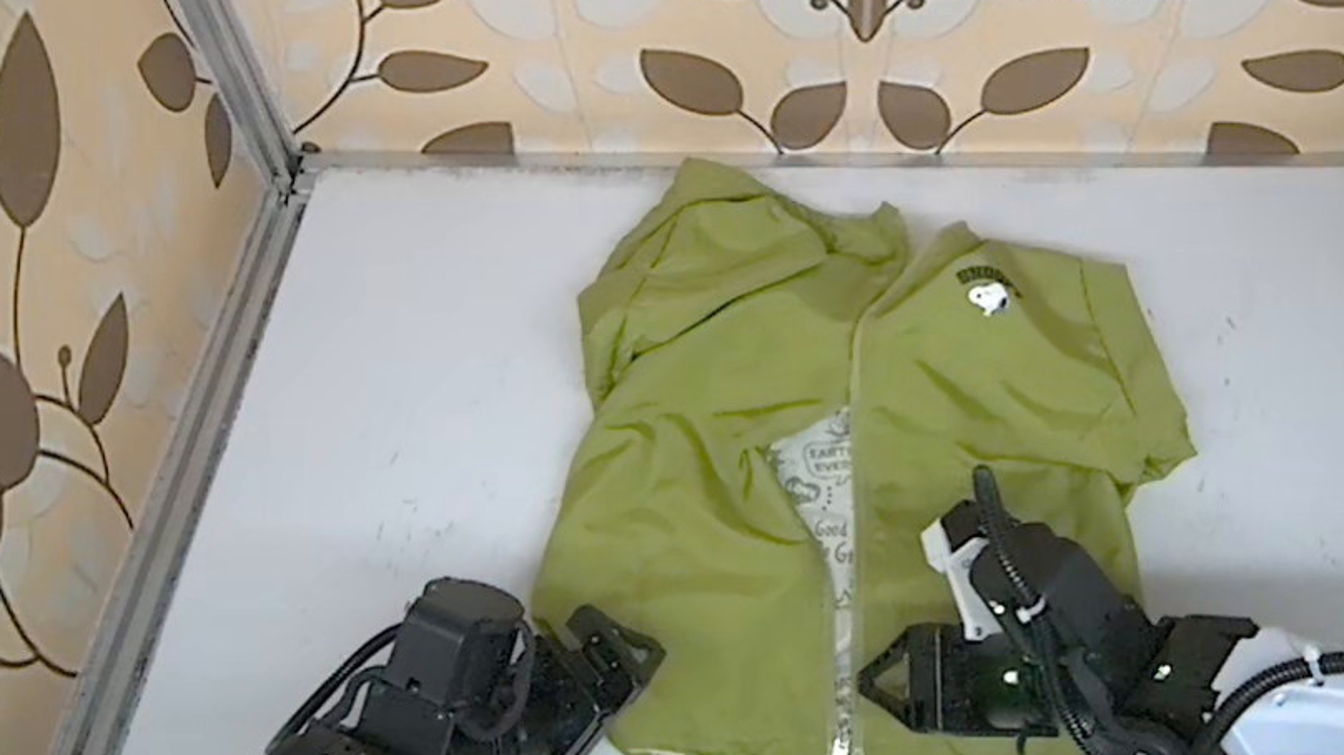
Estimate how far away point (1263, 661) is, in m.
0.616
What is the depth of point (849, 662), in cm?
90.2
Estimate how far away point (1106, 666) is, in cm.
67.3
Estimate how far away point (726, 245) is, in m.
1.091
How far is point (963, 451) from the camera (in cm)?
100.7
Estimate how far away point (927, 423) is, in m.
0.998
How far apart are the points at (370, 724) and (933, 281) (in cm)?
54.0
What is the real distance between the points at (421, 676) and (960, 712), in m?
0.328
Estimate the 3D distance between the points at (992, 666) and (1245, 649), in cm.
17.2
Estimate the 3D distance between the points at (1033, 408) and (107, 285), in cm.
75.7
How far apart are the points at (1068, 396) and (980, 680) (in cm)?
29.0
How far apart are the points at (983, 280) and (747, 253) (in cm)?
21.8
